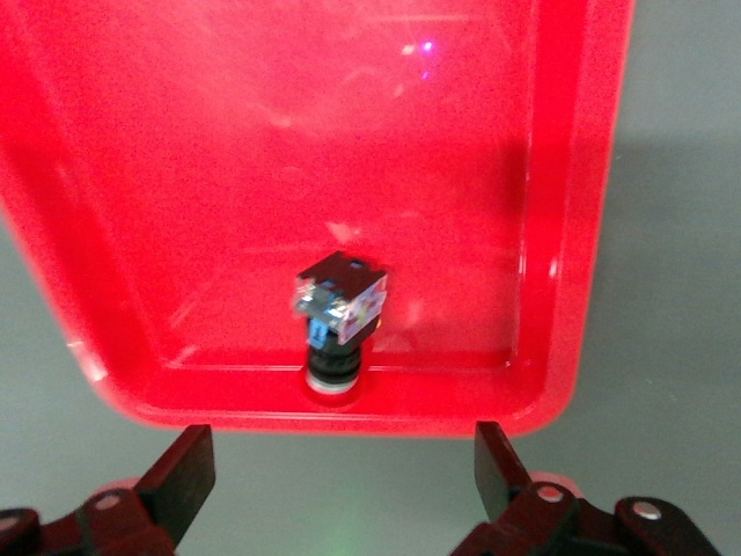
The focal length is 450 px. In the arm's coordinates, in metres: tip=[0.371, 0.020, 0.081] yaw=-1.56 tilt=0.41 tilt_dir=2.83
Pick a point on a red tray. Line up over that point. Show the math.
Red tray: pixel (199, 147)
Where the gripper would land: (373, 335)
Offset right in the image ≈ -0.081 m
Offset up in the image ≈ 0.093 m
Image right, in the arm's axes = (cos(yaw), sin(yaw)) = (cos(-1.56), sin(-1.56)) = (0.011, -1.000)
Image up, in the arm's axes = (-sin(yaw), cos(yaw)) = (1.000, 0.011)
Move = offset right × image right + offset up × image up = -0.081 × (0.011, -1.000) + 0.093 × (1.000, 0.011) = (0.092, 0.082) m
Goal = tip + move = (0.371, 0.020) + (0.092, 0.082) = (0.463, 0.102) m
Distance to move = √(0.092² + 0.082²) = 0.123 m
Lined up to begin with (within 0.02 m)? 0.123 ≥ 0.02, so no
